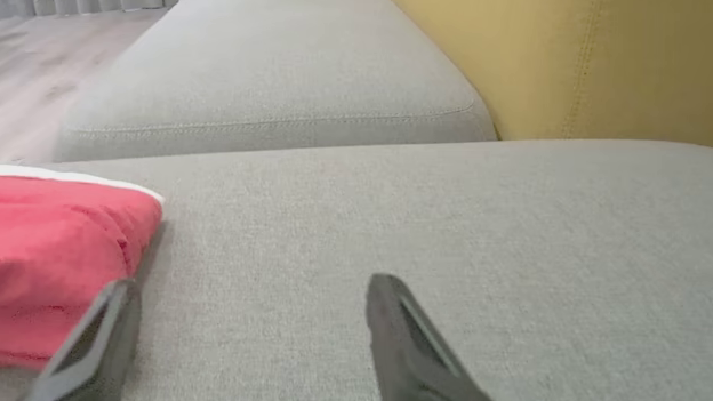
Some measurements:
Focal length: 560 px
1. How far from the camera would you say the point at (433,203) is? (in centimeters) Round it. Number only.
38
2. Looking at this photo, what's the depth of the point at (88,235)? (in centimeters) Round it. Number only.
24
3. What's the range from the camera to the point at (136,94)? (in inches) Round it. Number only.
28
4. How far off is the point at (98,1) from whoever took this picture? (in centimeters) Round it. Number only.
360
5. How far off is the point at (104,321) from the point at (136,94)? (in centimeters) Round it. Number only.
69
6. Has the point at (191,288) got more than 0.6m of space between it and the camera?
no
